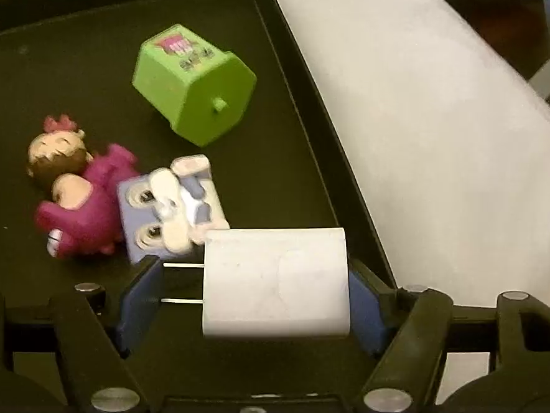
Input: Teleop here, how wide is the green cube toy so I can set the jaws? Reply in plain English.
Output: Close to 46 mm.
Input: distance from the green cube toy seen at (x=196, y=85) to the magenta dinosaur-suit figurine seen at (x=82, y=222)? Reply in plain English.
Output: 86 mm
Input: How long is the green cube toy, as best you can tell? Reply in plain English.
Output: Somewhere around 66 mm.
